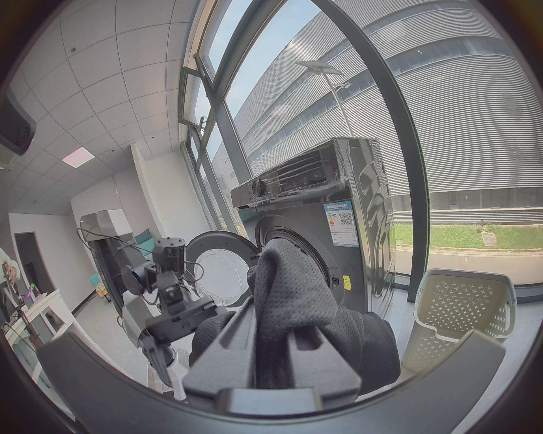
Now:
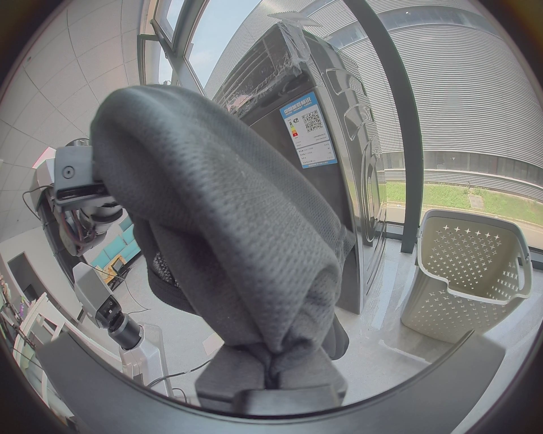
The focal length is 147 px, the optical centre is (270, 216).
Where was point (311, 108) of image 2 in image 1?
[347, 211]
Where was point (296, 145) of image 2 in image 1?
[331, 230]
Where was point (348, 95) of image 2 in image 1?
[373, 184]
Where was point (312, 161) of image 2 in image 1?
[341, 243]
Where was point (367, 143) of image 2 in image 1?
[383, 216]
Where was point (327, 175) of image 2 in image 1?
[351, 254]
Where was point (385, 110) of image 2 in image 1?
[399, 180]
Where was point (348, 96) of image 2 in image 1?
[373, 185]
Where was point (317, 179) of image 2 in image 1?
[343, 254]
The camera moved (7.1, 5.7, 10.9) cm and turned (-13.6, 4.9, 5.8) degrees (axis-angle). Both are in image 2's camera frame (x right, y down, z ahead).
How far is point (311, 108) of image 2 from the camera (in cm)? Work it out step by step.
Match in image 1: (347, 211)
Lens distortion: too large to triangulate
Depth by eye ≈ 17.1 cm
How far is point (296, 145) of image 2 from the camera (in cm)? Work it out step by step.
Match in image 1: (331, 230)
Lens distortion: too large to triangulate
Depth by eye ≈ 22.9 cm
